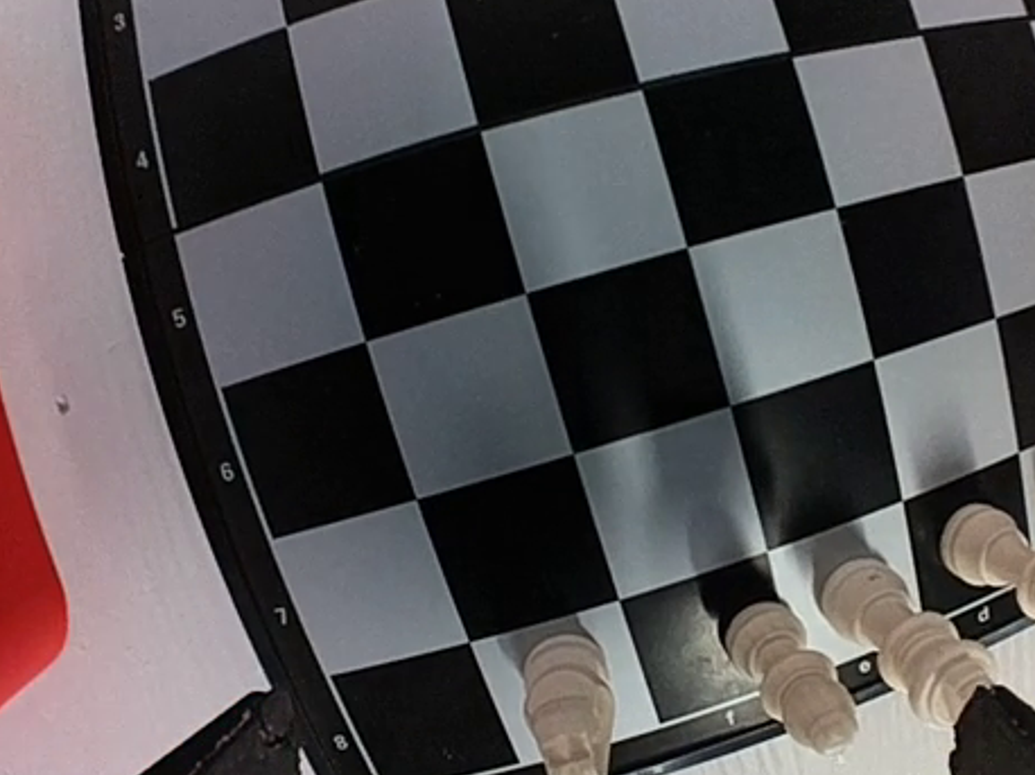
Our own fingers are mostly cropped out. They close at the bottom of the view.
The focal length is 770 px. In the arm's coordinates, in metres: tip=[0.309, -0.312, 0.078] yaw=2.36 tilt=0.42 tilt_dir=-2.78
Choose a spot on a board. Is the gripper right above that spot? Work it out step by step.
Board: pixel (636, 220)
Spot straight below the gripper: (576, 601)
Error right in the image ≈ 0.012 m
Error up in the image ≈ 0.073 m
Image right, in the arm's axes = (cos(yaw), sin(yaw)) = (cos(2.36), sin(2.36)) = (-0.710, 0.704)
Image up, in the arm's axes = (-sin(yaw), cos(yaw)) = (-0.704, -0.710)
Move = error right × image right + error up × image up = 0.012 × (-0.710, 0.704) + 0.073 × (-0.704, -0.710) = (-0.060, -0.043) m
Target = tip + move = (0.309, -0.312) + (-0.060, -0.043) = (0.249, -0.355) m
Length of the move = √((-0.060)² + (-0.043)²) = 0.074 m
Lined up (within 0.02 m)? 0.074 ≥ 0.02, so no
